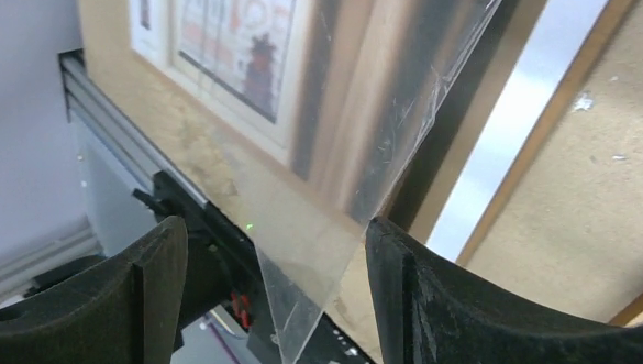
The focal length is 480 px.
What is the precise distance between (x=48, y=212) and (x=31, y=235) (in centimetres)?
4.1

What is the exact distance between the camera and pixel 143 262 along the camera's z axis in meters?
0.099

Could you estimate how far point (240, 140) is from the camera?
1.097 feet

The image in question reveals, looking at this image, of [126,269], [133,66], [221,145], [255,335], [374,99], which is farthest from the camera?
[255,335]

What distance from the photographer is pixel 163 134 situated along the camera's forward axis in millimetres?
419

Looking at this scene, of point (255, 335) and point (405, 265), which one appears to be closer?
point (405, 265)

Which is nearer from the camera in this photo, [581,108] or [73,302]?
[73,302]

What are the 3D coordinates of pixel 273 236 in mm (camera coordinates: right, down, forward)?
(-37, 41, 359)

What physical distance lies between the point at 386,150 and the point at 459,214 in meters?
0.048

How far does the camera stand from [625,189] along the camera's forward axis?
17.9 centimetres

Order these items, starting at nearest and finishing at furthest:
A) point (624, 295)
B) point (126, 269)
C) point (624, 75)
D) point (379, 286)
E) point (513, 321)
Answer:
point (513, 321), point (126, 269), point (379, 286), point (624, 75), point (624, 295)

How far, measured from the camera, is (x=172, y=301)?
122mm

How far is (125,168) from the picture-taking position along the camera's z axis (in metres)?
0.498

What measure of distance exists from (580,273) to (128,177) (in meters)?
0.437

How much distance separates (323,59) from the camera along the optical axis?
0.249 m

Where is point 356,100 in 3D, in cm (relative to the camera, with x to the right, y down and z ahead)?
(1.7, -4.2, 24.6)

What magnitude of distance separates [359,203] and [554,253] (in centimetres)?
10.3

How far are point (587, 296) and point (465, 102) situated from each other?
95 millimetres

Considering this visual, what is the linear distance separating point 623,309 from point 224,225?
286 millimetres

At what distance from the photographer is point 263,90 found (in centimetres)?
29.3

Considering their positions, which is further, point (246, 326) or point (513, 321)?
point (246, 326)

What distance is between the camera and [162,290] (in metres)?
0.112

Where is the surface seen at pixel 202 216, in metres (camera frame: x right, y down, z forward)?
(-0.104, 0.030, 0.410)
